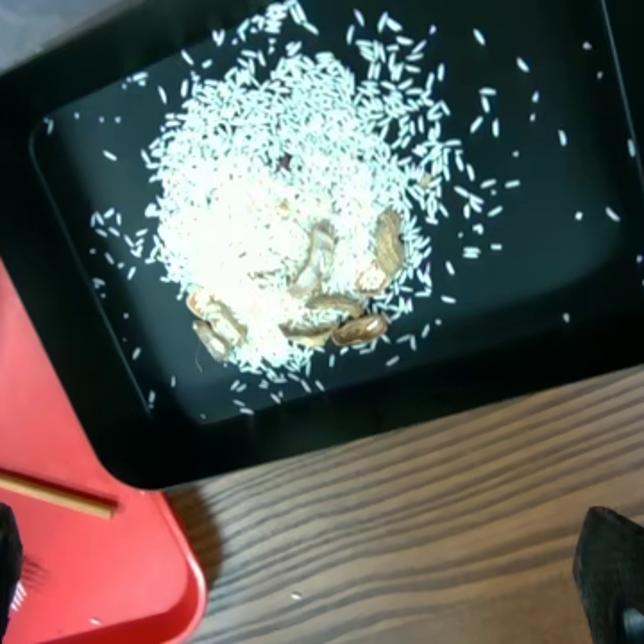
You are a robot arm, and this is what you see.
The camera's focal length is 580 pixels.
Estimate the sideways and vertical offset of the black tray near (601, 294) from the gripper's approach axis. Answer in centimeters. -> right by 13, down by 2
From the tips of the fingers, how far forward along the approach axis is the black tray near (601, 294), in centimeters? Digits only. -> 16
